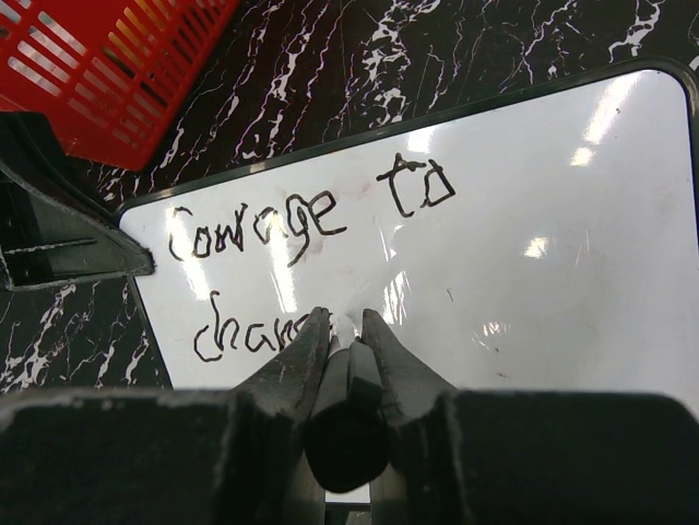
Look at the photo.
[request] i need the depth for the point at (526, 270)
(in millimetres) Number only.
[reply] 195
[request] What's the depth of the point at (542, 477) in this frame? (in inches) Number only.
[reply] 1.2
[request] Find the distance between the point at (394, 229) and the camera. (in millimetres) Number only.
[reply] 208
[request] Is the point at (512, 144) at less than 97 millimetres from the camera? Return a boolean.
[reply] false
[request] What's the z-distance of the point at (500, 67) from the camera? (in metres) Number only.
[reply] 0.363
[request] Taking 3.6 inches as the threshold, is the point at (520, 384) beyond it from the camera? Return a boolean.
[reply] true
